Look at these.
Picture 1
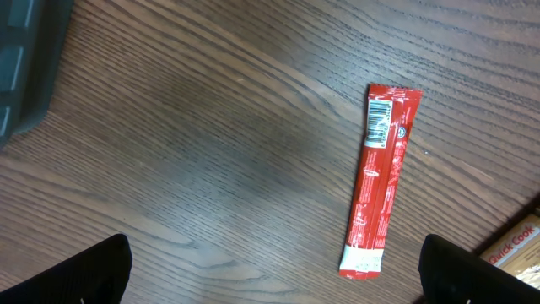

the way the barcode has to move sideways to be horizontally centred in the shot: left.
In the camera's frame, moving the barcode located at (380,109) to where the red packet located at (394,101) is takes 0.9 cm right, 0.5 cm up and 0.1 cm back.
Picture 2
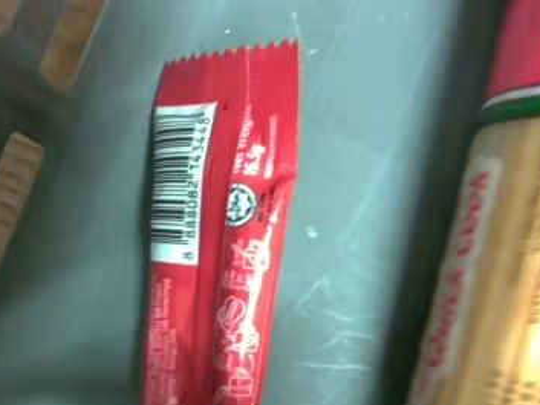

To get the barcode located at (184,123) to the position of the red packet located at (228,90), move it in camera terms 0.8 cm right, 0.6 cm up and 0.1 cm back.
